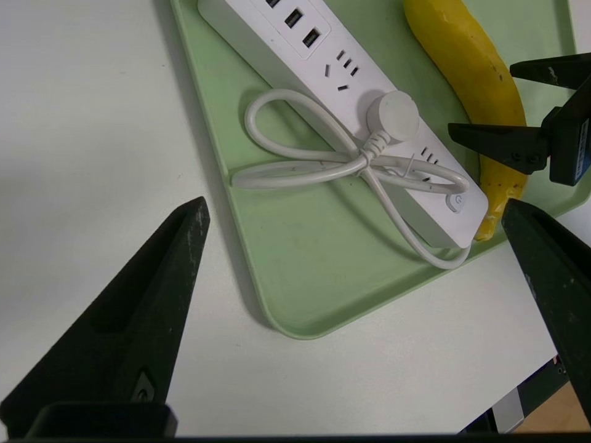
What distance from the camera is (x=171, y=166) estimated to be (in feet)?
0.745

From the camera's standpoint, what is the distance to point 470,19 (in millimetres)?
279

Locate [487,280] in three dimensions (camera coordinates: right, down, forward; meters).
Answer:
(0.168, 0.052, 0.335)

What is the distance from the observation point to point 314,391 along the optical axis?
264mm

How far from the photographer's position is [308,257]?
0.852ft

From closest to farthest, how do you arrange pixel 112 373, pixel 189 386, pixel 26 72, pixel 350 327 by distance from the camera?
pixel 112 373, pixel 26 72, pixel 189 386, pixel 350 327

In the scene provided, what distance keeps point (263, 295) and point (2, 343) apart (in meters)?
0.127

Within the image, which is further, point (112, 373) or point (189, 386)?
point (189, 386)

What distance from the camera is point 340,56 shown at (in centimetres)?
23.4

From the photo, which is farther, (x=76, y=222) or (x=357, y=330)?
(x=357, y=330)

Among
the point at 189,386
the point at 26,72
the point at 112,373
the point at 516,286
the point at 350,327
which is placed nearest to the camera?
the point at 112,373

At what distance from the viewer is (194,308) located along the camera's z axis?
23.2cm

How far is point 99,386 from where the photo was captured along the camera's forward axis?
0.066 metres

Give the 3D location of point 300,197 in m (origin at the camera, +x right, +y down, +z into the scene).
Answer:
(0.004, -0.015, 0.258)

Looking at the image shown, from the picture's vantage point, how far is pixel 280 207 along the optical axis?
252mm

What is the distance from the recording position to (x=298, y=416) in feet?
0.848

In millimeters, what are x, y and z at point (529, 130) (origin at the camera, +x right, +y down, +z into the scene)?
(149, -58, 241)

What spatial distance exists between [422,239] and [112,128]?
0.220m

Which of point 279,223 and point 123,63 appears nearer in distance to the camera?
point 123,63

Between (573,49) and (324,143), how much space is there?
305 mm

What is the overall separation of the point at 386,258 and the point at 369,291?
2.8cm

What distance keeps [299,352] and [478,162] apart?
21.5cm

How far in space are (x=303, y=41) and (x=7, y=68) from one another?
5.74 inches
